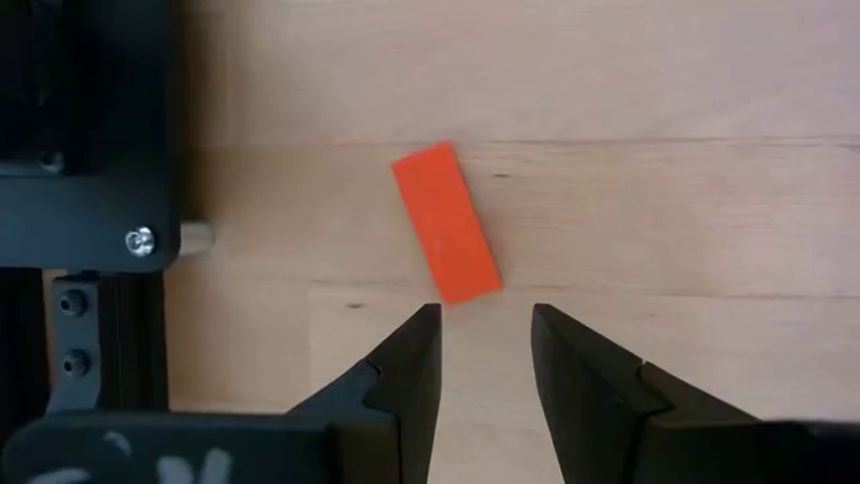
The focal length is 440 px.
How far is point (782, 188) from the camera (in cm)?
12.9
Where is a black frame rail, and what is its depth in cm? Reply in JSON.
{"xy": [81, 162], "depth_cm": 13.5}
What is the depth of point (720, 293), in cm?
13.4
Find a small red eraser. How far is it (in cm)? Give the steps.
Position in the image: (446, 222)
Edges: (419, 151), (472, 298)
Size in the image = √((472 − 419)² + (298 − 151)²) = 156 px
Actual size ≈ 5.1 cm
Depth = focal length × actual size ÷ size in the image = 440 × 5.1 ÷ 156 = 14.4 cm
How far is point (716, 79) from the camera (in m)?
0.130
